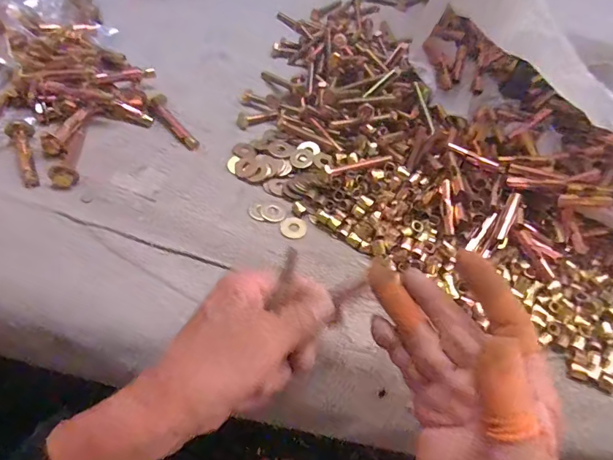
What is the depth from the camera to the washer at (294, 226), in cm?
35.0
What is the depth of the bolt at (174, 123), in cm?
39.7
